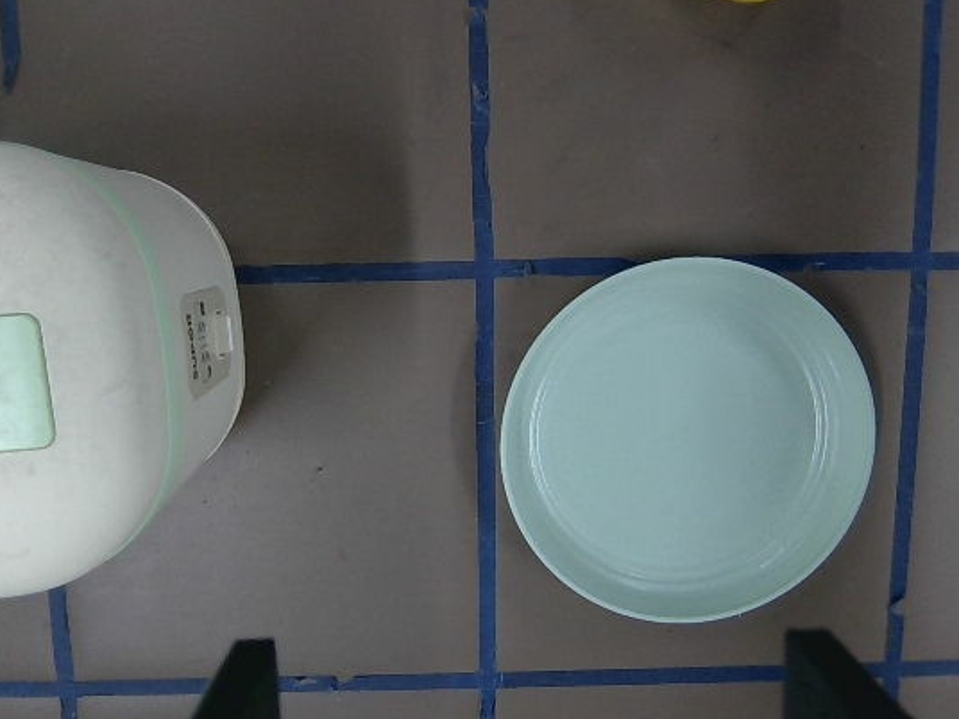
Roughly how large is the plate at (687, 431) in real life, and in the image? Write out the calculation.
Actual size ≈ 20.3 cm
Edges: (501, 439), (874, 439)
Size in the image = 874 - 501 = 373 px
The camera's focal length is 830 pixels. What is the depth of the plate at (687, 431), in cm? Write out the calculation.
Distance from the camera = focal length · actual size / size in the image = 830 · 20.3 / 373 = 45.2 cm
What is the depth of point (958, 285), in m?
0.454
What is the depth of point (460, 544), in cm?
47.3
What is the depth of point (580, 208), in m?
0.445
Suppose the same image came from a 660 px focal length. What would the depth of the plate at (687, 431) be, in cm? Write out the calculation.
Distance from the camera = focal length · actual size / size in the image = 660 · 20.3 / 373 = 35.9 cm
